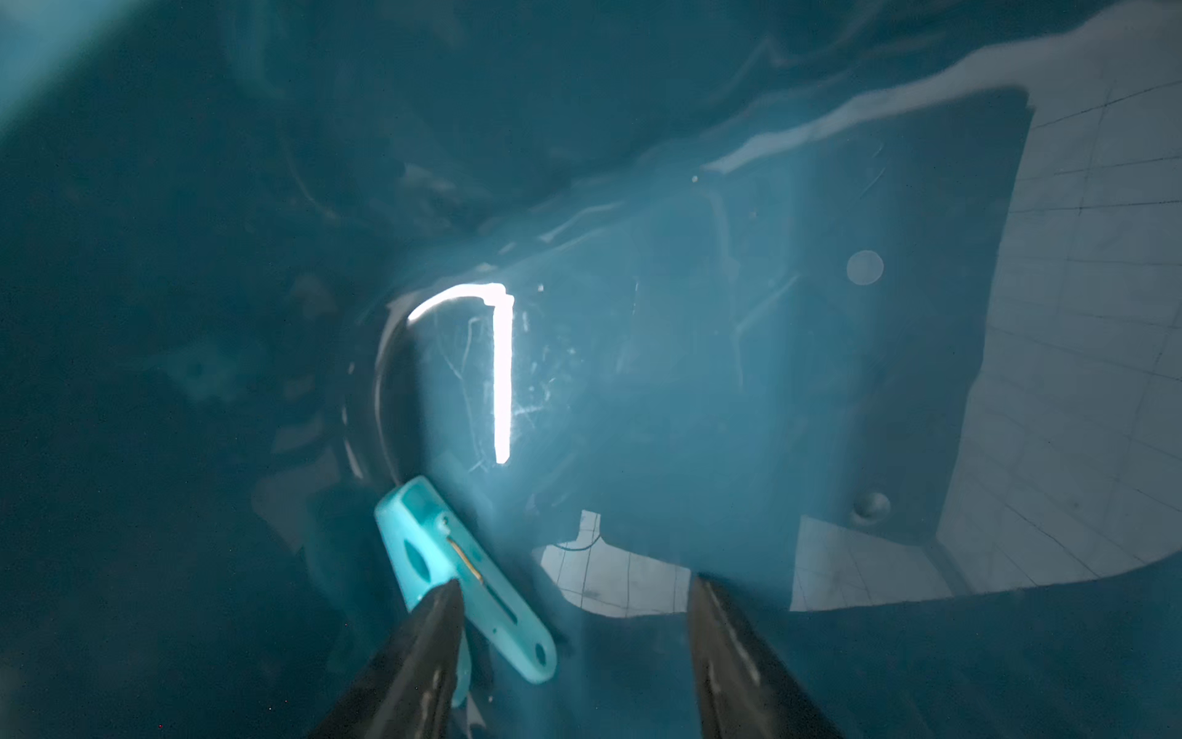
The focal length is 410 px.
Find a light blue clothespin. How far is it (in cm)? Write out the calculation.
Position in the image: (433, 550)
Opposite edges: (382, 499), (525, 679)
Apparent size = sqrt((525 - 382)**2 + (679 - 499)**2) = 230 px
Actual size ~ 5.2 cm
Distance from the camera = focal length * actual size / apparent size = 410 * 5.2 / 230 = 9.3 cm
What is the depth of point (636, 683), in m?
0.104
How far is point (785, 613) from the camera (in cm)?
8.7
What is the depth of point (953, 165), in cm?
6.9
